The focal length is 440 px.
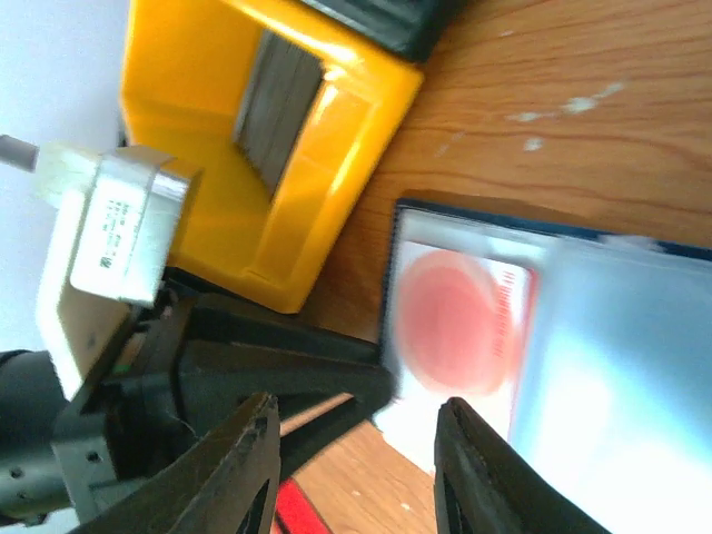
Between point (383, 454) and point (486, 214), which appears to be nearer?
point (486, 214)

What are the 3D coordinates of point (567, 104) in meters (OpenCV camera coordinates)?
(0.061, -0.047, 0.125)

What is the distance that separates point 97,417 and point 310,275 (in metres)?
0.097

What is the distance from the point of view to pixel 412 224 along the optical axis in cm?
16.8

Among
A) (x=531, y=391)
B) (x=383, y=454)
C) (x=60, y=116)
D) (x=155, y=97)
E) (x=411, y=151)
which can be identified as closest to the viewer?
(x=531, y=391)

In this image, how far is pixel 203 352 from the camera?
142mm

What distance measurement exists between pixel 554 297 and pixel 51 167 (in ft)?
0.464

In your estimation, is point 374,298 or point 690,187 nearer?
point 690,187

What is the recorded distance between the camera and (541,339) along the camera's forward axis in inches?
4.83

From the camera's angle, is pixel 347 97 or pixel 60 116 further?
pixel 60 116

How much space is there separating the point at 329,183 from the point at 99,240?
78mm

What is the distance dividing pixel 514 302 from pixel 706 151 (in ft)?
0.193

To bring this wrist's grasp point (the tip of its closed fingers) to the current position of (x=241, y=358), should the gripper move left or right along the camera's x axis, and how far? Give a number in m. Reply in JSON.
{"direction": "left", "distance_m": 0.039}

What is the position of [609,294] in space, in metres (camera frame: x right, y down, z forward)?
(0.064, 0.007, 0.109)

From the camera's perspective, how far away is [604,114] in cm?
11.7

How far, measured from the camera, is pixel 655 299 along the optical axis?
0.331 feet

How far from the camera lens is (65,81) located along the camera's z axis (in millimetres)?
536

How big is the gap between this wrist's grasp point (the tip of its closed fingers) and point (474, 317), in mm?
61

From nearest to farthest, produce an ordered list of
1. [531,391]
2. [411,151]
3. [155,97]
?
[531,391], [411,151], [155,97]

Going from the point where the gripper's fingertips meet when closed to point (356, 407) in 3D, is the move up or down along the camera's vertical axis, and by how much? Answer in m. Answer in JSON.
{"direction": "down", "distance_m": 0.022}

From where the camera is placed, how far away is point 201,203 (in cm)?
21.8

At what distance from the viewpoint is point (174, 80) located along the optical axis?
0.866 ft

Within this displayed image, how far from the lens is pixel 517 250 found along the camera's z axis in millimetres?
131

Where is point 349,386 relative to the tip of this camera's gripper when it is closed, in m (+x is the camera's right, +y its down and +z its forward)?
(-0.004, 0.013, 0.066)

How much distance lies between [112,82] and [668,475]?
0.672m

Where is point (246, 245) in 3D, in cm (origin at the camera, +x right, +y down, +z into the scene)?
(-5.2, -0.9, 20.6)

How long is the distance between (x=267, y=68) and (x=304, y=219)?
10.4 centimetres
